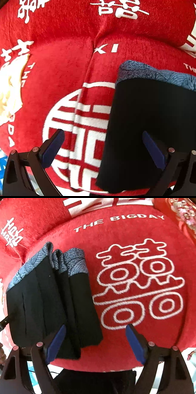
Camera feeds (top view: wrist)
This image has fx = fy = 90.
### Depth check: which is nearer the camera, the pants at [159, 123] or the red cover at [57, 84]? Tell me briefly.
The pants sit closer.

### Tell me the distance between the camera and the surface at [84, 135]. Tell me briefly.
I'd estimate 182 millimeters.

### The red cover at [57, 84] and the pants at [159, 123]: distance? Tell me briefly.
Straight line: 232 millimeters.

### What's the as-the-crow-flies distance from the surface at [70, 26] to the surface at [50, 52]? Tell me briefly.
Looks like 118 millimeters.

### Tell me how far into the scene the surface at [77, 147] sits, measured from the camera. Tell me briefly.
Maybe 175 millimeters.

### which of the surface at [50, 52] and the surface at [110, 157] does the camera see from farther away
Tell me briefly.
The surface at [50, 52], I'd say.

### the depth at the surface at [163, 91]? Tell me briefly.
100 millimeters, roughly.

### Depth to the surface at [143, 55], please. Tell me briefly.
Close to 231 millimeters.

